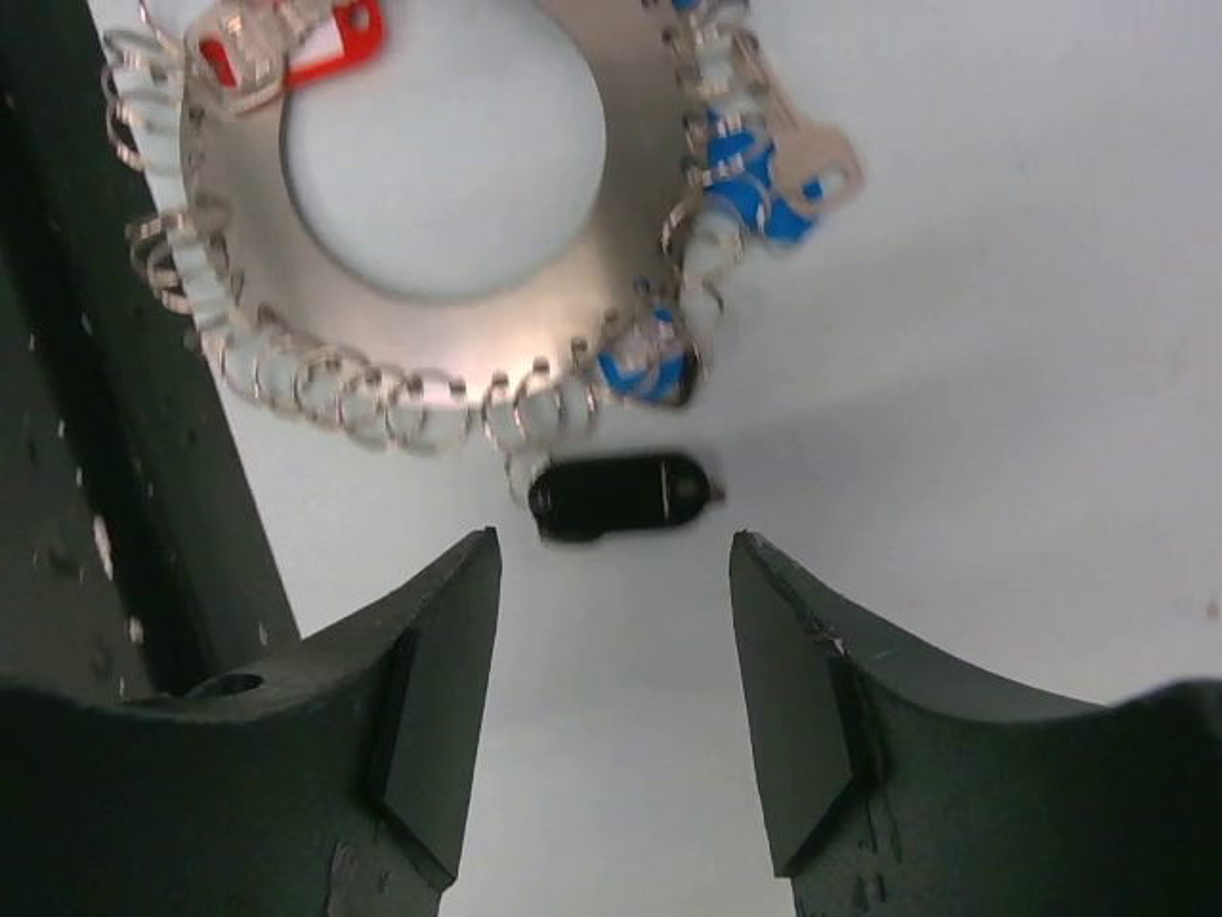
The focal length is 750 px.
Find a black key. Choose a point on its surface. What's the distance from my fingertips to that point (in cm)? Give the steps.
Where the fingertips would meet: at (613, 548), depth ≈ 14.9 cm
Black key: at (621, 497), depth ≈ 20.2 cm
Forward = object depth − fingertip depth = 20.2 − 14.9 = 5.3 cm
Right of the fingertips ≈ 0.2 cm
Down from the fingertips ≈ -0.8 cm
Straight-line distance = √(forward² + right² + down²) = √(5.3² + 0.2² + (-0.8)²) = 5.4 cm
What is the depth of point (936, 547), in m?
0.208
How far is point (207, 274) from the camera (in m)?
0.206
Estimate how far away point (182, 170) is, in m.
0.201
